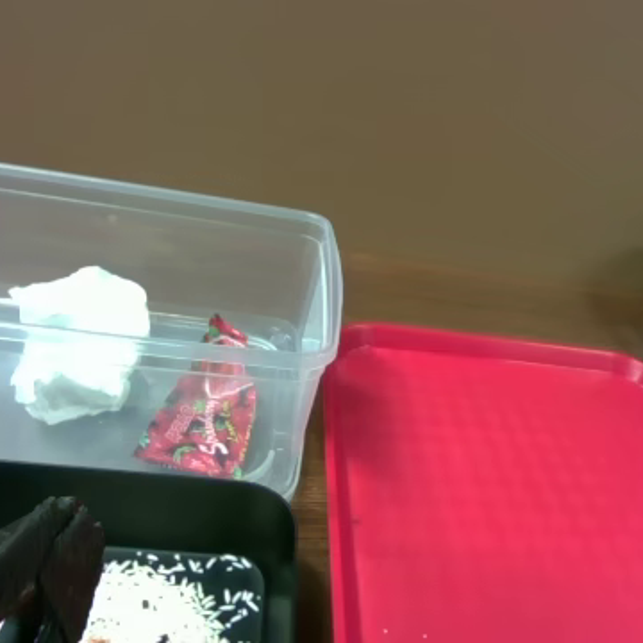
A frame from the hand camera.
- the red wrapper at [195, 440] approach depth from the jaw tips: 0.187 m
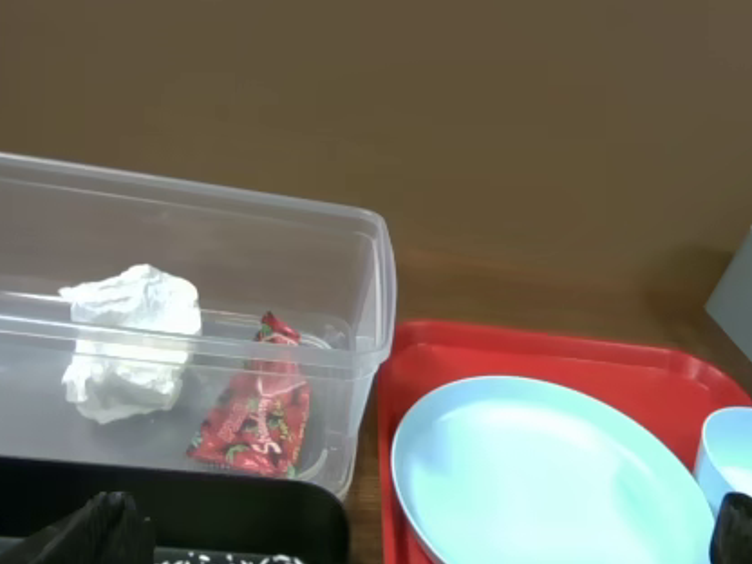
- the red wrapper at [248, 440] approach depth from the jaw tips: 0.186 m
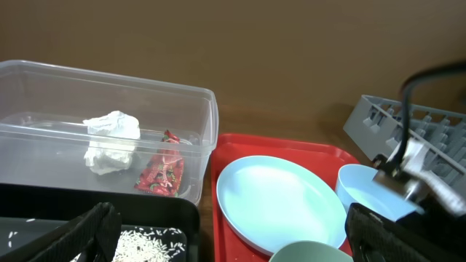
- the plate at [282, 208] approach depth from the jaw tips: 0.186 m
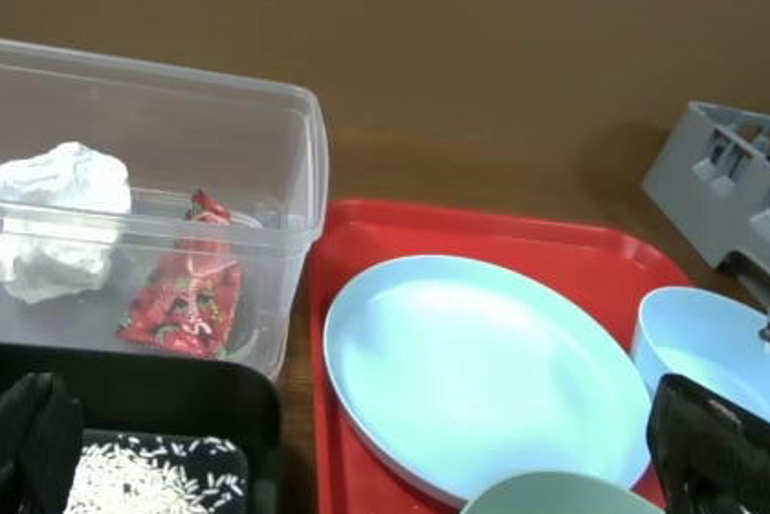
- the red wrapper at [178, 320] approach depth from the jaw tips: 0.186 m
